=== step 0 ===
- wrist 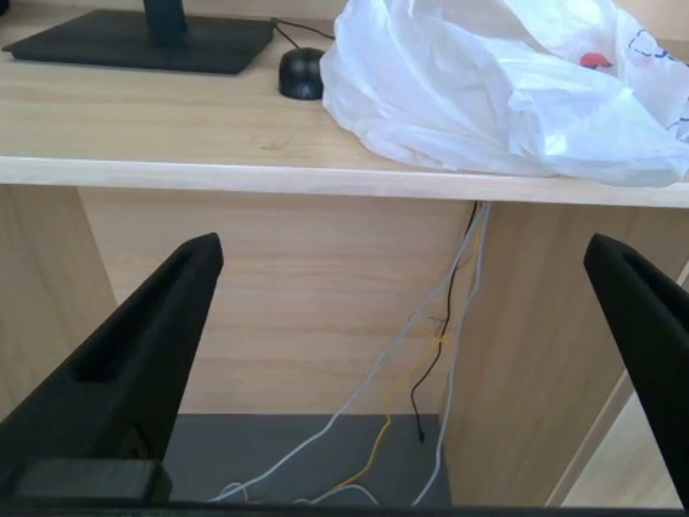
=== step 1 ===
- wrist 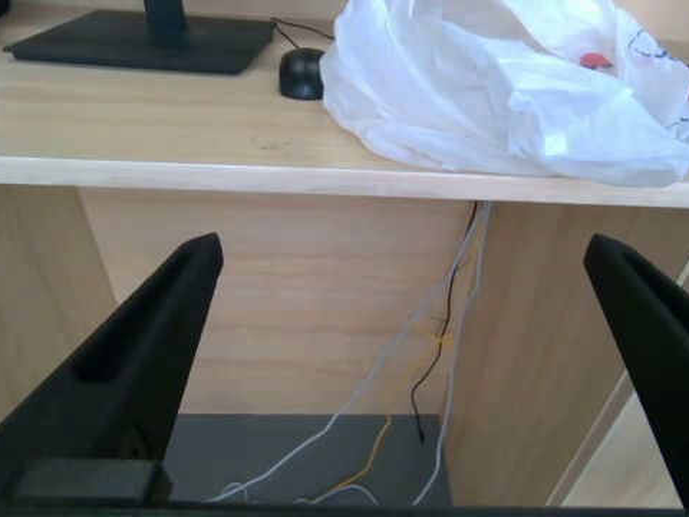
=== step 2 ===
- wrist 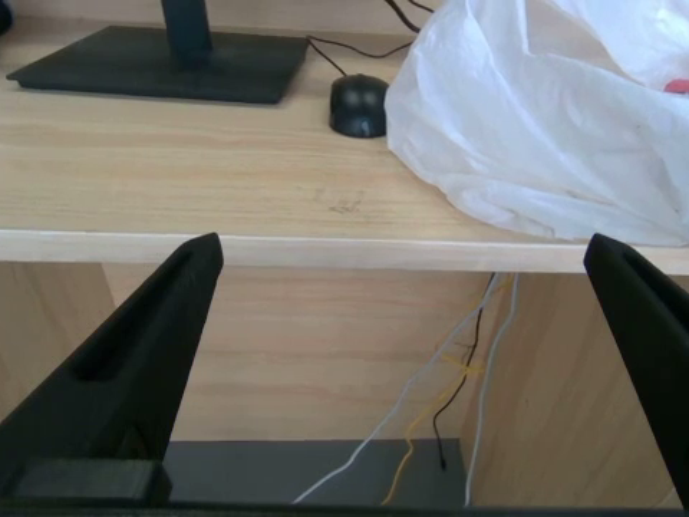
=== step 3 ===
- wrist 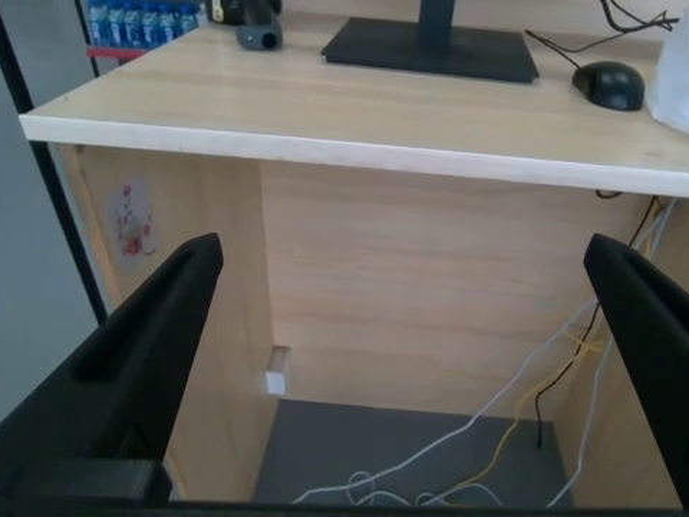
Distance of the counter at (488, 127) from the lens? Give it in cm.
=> 36.9
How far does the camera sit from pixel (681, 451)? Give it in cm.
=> 8.5
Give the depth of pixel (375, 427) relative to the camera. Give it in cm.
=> 115.8
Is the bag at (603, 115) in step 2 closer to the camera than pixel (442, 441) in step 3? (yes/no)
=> yes
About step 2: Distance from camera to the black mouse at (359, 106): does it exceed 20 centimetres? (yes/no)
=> yes
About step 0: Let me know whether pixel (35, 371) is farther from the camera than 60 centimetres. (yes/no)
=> yes
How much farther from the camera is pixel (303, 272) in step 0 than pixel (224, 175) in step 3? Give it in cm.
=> 26.6
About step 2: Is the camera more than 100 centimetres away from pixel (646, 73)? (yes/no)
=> no
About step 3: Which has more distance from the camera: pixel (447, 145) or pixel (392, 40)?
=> pixel (392, 40)
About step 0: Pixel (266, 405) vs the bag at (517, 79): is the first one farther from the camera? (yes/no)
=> yes
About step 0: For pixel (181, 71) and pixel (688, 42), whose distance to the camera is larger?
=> pixel (688, 42)
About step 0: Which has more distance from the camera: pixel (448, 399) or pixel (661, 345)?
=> pixel (448, 399)
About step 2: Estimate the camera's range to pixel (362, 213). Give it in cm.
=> 27.3
